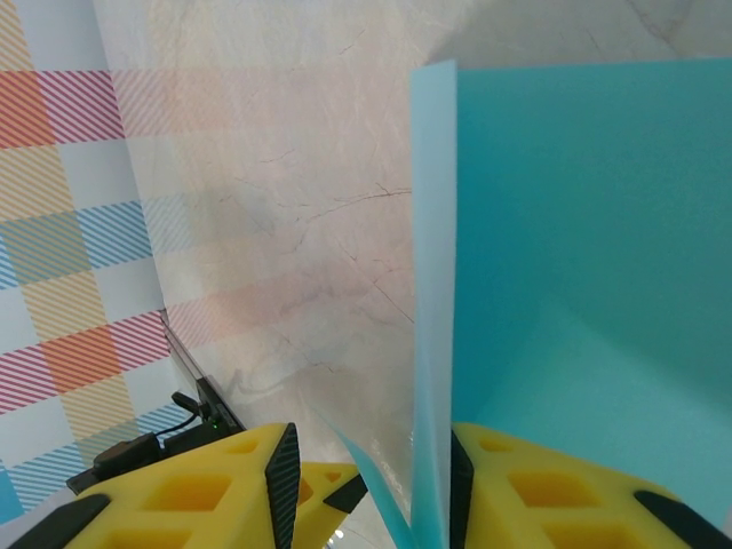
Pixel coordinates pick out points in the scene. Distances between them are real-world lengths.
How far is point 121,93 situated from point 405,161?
0.501m

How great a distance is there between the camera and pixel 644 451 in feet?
0.347

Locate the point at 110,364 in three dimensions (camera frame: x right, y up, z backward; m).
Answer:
(-0.382, -0.135, -0.680)

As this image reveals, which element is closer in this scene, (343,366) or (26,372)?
(343,366)

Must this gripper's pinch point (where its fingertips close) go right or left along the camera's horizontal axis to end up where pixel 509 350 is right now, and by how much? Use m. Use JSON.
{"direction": "right", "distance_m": 0.042}

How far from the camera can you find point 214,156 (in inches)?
12.03

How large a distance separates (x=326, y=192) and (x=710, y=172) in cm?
14.1

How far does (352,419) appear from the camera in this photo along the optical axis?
0.234 meters

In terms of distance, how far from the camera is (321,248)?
0.698 ft

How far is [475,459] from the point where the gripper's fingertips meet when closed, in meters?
0.027

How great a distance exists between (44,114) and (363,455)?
0.596 metres

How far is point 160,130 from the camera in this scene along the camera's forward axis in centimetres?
41.0

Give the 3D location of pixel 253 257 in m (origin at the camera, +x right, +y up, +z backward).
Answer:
(-0.070, 0.012, -0.295)

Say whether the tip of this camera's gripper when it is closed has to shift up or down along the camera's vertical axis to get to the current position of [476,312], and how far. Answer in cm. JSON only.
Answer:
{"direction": "up", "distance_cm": 2.4}

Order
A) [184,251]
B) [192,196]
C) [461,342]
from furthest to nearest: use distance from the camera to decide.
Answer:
1. [184,251]
2. [192,196]
3. [461,342]

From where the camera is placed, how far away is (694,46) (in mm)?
79

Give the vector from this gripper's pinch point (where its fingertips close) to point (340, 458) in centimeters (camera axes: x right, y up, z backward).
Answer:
(-1.3, -7.1, -16.9)

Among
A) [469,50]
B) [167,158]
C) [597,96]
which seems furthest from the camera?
[167,158]

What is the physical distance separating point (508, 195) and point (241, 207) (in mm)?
205

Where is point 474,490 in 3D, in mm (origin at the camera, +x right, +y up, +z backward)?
(17, -32, -66)

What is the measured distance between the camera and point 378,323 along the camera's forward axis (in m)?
0.190

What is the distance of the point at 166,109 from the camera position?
377 millimetres

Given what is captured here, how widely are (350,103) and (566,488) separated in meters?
0.142

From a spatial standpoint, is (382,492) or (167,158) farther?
(167,158)

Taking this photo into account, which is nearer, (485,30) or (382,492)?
(485,30)

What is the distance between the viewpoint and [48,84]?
55.3cm

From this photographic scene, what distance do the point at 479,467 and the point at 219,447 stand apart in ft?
0.144
